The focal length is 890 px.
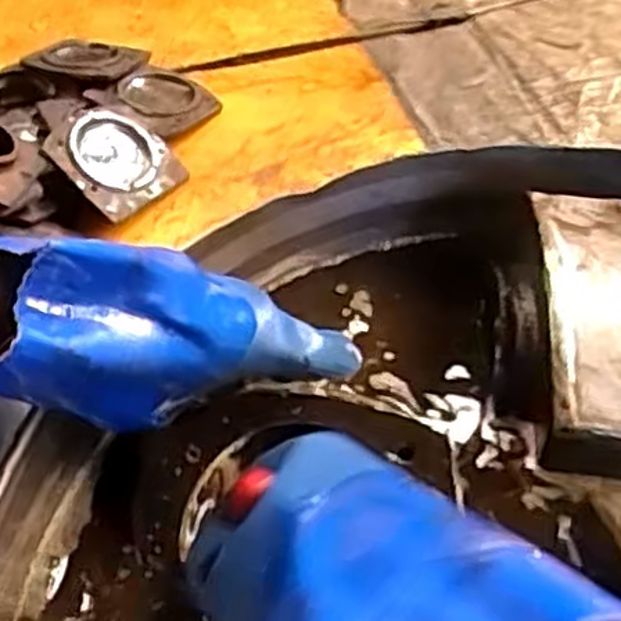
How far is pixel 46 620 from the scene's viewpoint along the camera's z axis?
43.5 cm

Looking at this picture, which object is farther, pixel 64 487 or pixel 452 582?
pixel 64 487

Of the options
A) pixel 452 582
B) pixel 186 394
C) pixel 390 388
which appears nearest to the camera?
pixel 452 582

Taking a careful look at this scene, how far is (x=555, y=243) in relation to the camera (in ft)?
1.625

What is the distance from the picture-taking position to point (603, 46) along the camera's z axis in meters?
1.262

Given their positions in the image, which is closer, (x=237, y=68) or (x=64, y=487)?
(x=64, y=487)

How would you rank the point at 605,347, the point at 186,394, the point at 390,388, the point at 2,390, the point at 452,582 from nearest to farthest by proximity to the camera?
the point at 452,582 → the point at 2,390 → the point at 186,394 → the point at 605,347 → the point at 390,388

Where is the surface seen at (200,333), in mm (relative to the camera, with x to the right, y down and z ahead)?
(-48, 9, 389)

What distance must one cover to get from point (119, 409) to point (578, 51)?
3.454 feet

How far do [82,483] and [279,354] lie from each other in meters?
0.135

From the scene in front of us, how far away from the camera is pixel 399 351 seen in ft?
1.739

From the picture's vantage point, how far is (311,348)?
43.1cm

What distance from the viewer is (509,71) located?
4.008ft

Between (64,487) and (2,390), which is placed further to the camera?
(64,487)

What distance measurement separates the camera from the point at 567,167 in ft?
1.799

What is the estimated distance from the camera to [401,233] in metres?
0.579

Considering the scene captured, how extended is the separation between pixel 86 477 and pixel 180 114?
733 mm

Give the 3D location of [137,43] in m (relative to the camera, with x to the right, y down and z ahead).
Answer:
(-0.248, -0.383, 1.229)

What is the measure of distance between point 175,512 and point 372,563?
0.222 metres

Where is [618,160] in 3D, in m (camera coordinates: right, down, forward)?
(0.179, -0.090, 0.538)

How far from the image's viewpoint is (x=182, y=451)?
454 mm

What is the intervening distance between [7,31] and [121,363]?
3.563 ft

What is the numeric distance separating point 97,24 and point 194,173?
0.382 m
